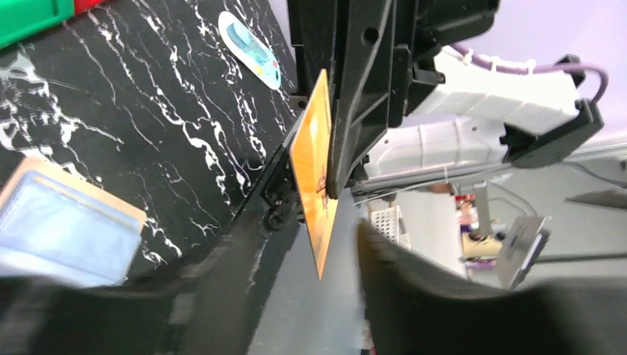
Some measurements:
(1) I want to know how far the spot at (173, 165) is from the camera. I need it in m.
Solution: Around 0.349 meters.
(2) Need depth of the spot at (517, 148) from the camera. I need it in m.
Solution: About 0.412 meters.
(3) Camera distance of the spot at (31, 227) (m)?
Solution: Somewhere near 0.216 meters.
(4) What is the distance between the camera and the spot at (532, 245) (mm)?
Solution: I'd say 774 millimeters.
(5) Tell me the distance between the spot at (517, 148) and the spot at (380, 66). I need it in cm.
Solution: They're about 32.6 centimeters apart.
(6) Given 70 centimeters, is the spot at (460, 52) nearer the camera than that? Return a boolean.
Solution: True
